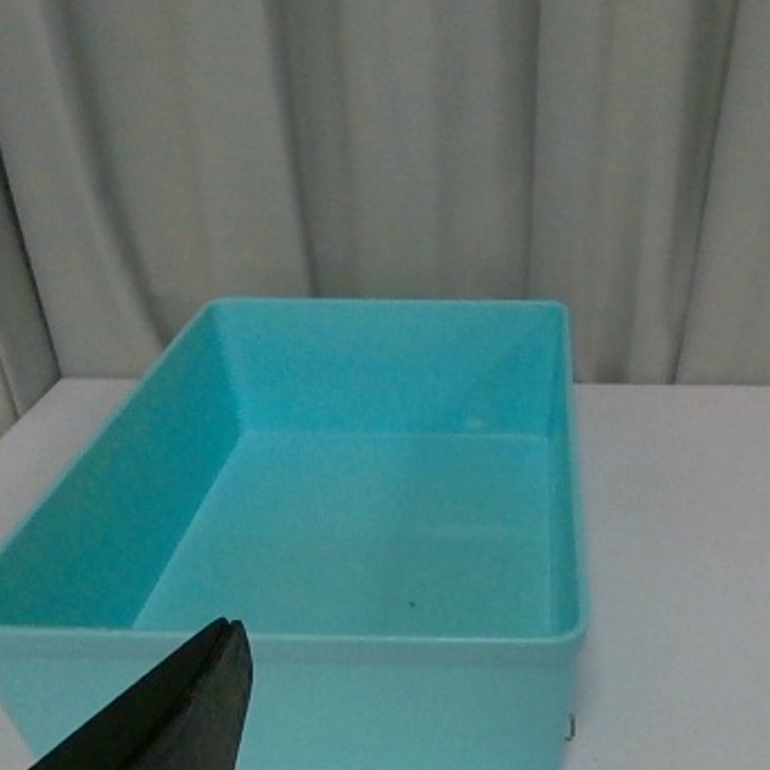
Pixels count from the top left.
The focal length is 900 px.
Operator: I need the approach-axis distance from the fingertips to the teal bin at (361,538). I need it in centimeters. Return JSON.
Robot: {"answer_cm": 34.4}
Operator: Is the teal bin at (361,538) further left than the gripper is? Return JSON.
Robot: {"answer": true}
